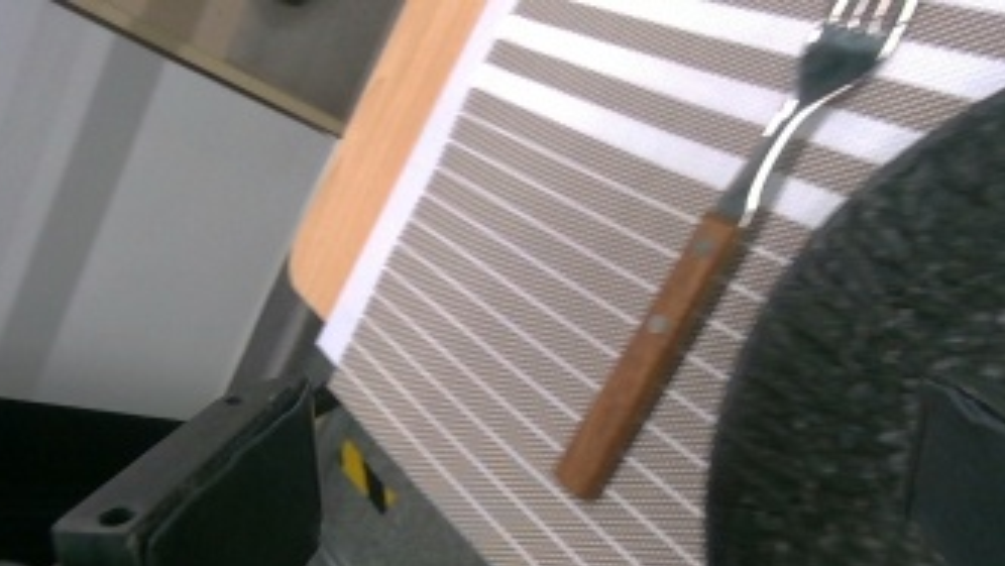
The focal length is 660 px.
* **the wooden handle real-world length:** 9.7 centimeters
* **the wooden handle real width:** 1.5 centimeters
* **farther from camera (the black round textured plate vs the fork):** the fork
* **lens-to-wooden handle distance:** 20.5 centimeters
